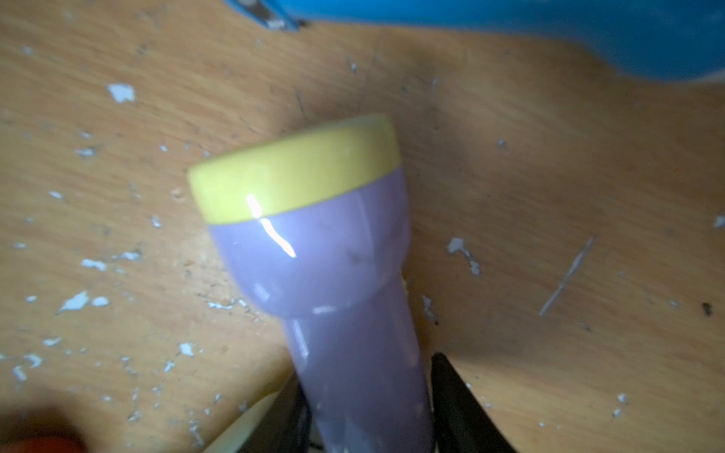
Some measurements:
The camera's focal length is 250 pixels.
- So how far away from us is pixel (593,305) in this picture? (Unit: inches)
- Approximately 3.7 inches.
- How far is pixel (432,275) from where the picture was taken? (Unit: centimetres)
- Approximately 9.2 centimetres.
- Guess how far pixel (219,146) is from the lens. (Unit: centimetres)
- Approximately 8.3 centimetres.
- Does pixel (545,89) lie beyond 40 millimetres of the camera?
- Yes.
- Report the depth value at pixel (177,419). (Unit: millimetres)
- Approximately 116 millimetres.
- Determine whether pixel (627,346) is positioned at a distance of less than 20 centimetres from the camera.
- Yes.
